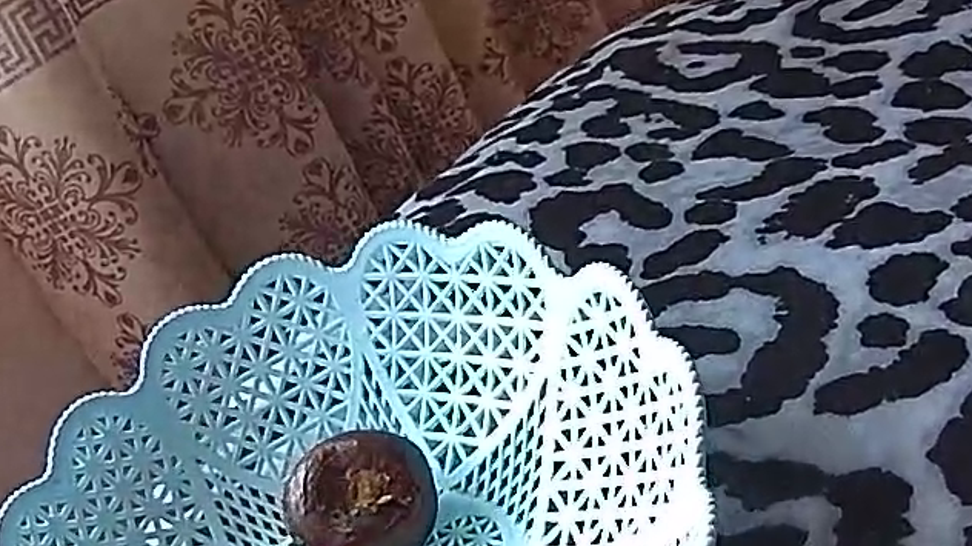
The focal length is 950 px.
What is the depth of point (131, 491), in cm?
27.2
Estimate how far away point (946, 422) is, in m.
0.24
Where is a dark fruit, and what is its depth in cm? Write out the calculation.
Pixel: (359, 497)
Edge pixels: (283, 501), (436, 501)
Apparent span = 436 - 283 = 153 px
Real span: about 4.3 cm
Depth = focal length * real span / apparent span = 950 * 4.3 / 153 = 26.7 cm
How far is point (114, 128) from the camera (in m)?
0.53
